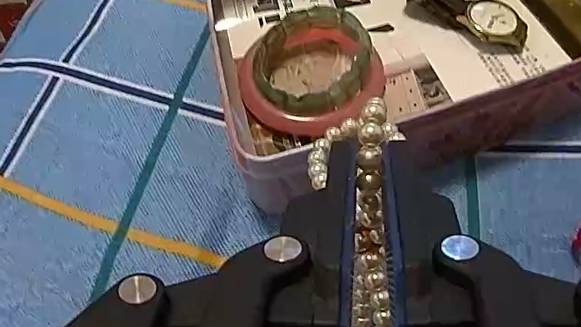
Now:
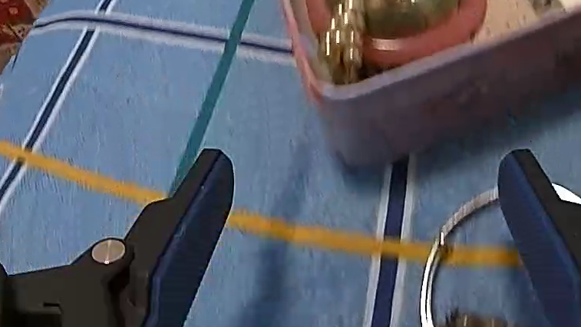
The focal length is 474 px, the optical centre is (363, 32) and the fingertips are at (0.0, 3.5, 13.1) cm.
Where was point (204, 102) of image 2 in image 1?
[150, 152]
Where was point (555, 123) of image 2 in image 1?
[430, 192]
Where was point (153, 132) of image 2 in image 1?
[107, 171]
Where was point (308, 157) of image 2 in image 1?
[231, 203]
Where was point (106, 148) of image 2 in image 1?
[67, 181]
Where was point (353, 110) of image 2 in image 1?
[268, 170]
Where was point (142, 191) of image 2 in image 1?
[98, 219]
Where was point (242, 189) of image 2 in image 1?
[178, 224]
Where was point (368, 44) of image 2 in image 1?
[284, 119]
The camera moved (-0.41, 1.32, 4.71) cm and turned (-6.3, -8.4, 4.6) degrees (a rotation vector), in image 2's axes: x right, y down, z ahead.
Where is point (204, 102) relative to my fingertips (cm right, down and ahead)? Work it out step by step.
In image 1: (150, 152)
Lens distortion: too large to triangulate
Depth ~ 18.3 cm
Right of the camera ~ -6.4 cm
Down from the camera ~ 2.8 cm
From the fingertips = (right, down, depth) - fingertips = (-6.4, 2.8, 18.3) - (0.0, 3.5, 13.1) = (-6.4, -0.7, 5.2) cm
Is that point where the fingertips would close? no
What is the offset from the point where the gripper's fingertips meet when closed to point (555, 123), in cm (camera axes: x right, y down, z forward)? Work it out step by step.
In image 1: (430, 192)
Lens distortion: too large to triangulate
Depth ~ 16.3 cm
Right of the camera ~ 7.1 cm
Down from the camera ~ 3.4 cm
From the fingertips = (right, down, depth) - fingertips = (7.1, 3.4, 16.3) - (0.0, 3.5, 13.1) = (7.1, -0.1, 3.2) cm
Is that point where the fingertips would close? no
